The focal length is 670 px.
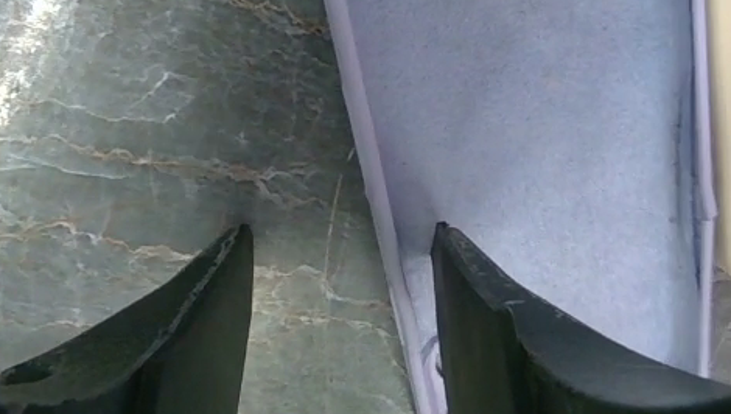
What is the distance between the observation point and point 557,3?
140 millimetres

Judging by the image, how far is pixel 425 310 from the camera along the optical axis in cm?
16.6

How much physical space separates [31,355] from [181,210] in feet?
0.17

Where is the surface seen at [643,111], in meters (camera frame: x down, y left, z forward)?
(-0.022, -0.063, 0.153)

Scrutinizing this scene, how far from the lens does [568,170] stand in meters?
0.16

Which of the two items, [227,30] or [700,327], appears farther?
[700,327]

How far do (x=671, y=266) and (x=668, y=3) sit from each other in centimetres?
6.7

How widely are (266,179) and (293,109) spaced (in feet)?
0.06

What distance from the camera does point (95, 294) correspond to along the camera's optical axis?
0.15 metres

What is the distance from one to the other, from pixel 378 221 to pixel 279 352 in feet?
0.14

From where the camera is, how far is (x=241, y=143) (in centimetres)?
14.4

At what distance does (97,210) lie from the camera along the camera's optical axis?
0.474ft

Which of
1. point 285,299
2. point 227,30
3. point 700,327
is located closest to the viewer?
point 227,30

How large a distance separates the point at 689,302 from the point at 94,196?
0.15 m

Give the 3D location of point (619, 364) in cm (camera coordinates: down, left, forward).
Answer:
(1.8, -2.9, 7.8)

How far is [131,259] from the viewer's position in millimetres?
150

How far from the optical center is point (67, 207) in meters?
0.14

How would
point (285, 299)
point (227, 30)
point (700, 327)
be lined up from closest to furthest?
point (227, 30)
point (285, 299)
point (700, 327)

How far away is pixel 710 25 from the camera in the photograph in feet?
0.48

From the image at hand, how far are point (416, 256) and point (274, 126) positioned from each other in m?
0.05

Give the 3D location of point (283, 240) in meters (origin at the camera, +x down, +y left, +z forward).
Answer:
(0.007, 0.019, 0.155)

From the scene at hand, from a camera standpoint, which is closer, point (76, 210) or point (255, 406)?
point (76, 210)

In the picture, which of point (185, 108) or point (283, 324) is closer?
point (185, 108)
